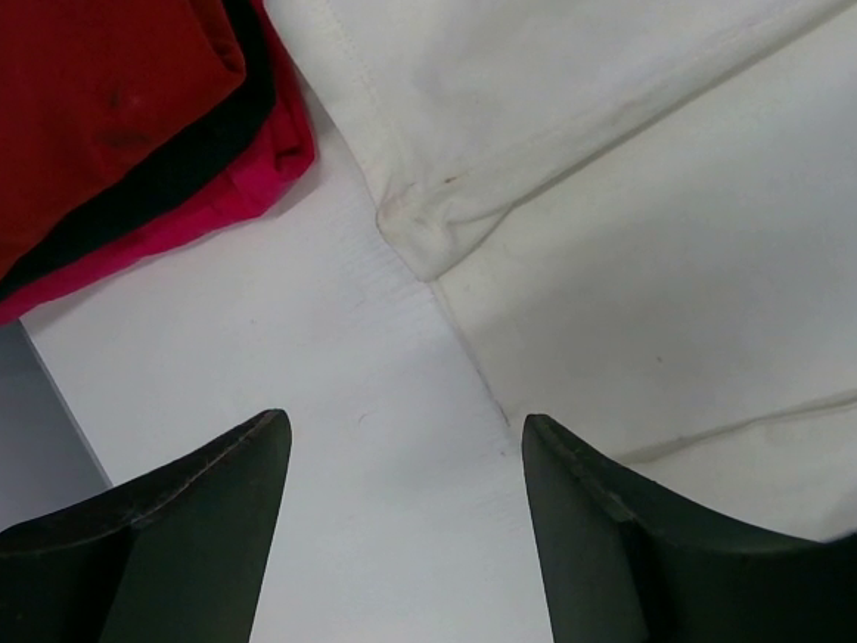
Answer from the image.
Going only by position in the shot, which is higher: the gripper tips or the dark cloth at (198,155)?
the dark cloth at (198,155)
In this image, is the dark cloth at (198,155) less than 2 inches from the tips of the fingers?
no
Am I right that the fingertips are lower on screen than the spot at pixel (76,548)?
no
